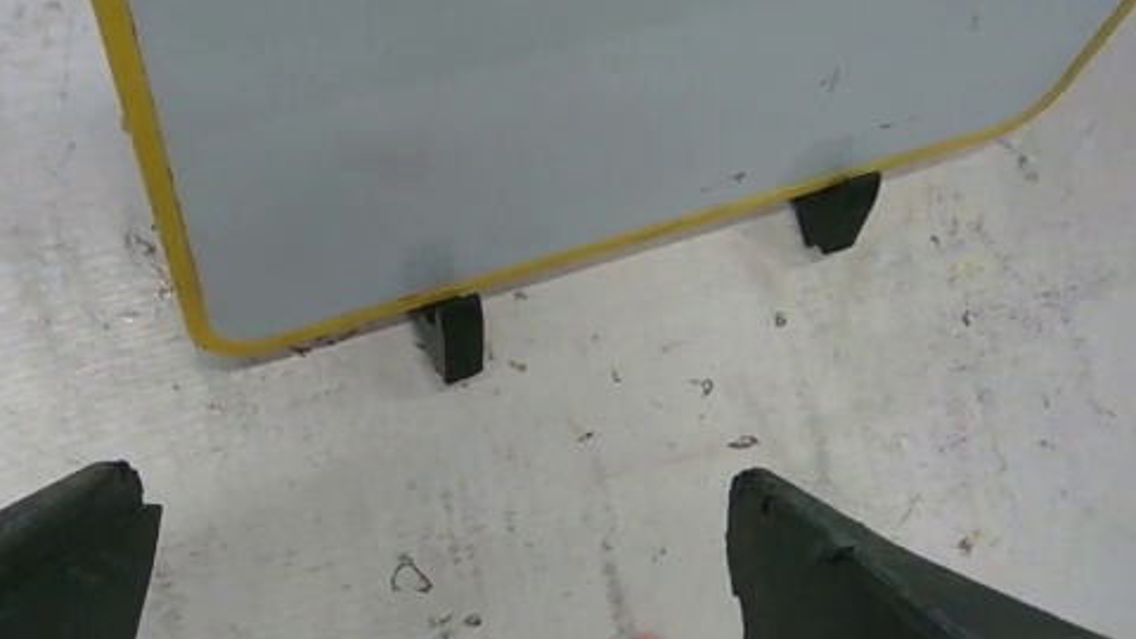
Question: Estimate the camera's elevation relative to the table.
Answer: The camera is 31.4 cm above the table.

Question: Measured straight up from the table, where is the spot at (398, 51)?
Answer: Measured up from the table, the spot at (398, 51) is at 11.1 cm.

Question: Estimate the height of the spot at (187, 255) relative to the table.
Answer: Measured up from the table, the spot at (187, 255) is at 6.7 cm.

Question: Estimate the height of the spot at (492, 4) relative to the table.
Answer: The spot at (492, 4) is 11.7 cm above the table.

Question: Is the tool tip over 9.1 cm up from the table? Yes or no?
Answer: yes

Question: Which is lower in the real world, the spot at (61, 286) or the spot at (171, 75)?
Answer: The one that's lower is the spot at (61, 286).

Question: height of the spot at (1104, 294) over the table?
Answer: The spot at (1104, 294) is 0.0 cm above the table.

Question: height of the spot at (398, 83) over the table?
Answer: The spot at (398, 83) is 10.2 cm above the table.

